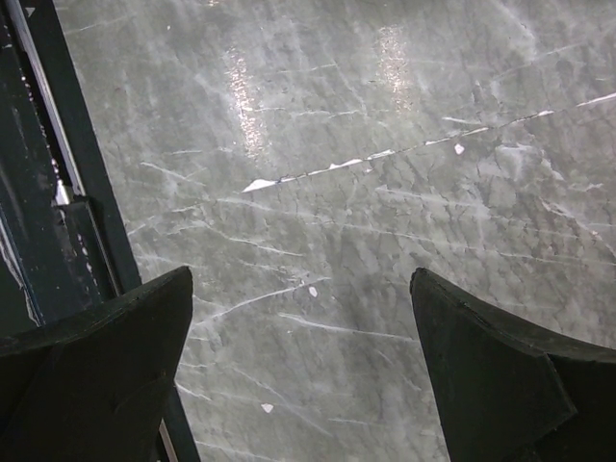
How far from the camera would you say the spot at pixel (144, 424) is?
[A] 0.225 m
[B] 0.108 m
B
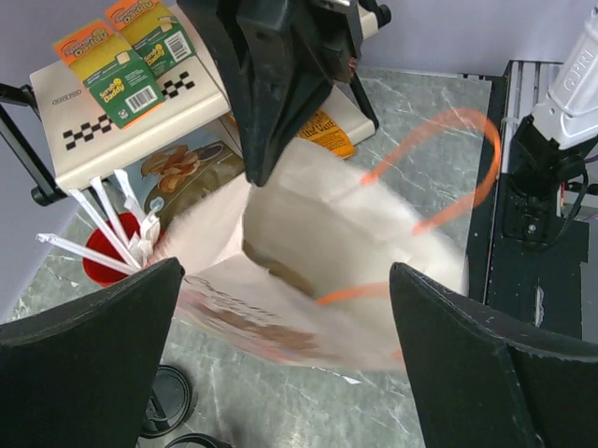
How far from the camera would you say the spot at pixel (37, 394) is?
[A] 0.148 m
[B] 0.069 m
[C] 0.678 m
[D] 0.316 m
B
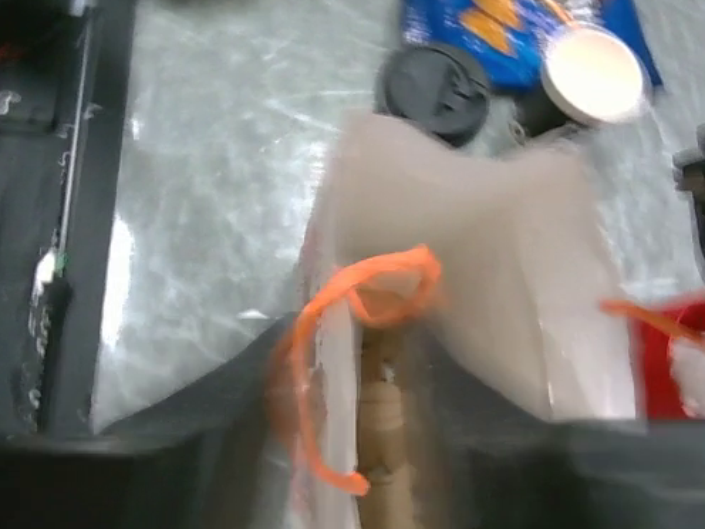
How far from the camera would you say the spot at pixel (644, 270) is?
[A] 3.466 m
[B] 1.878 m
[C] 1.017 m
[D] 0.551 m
D
